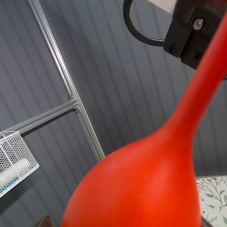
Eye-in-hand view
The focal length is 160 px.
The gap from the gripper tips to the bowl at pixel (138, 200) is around 46 mm.
